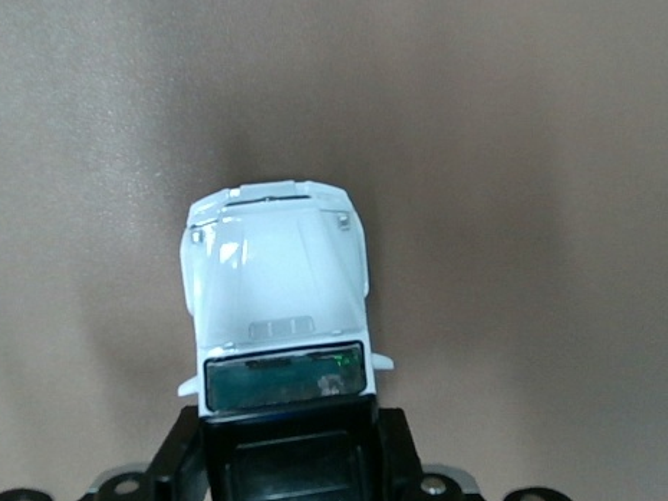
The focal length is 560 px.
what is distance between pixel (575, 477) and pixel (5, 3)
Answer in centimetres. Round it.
Best guess: 24 centimetres.
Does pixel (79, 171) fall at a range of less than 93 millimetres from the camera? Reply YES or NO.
NO
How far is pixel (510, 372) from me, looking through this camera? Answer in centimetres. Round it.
Its depth is about 19 centimetres.
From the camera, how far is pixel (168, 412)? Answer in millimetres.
The depth is 175 millimetres.
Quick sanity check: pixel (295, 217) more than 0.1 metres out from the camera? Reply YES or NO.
YES
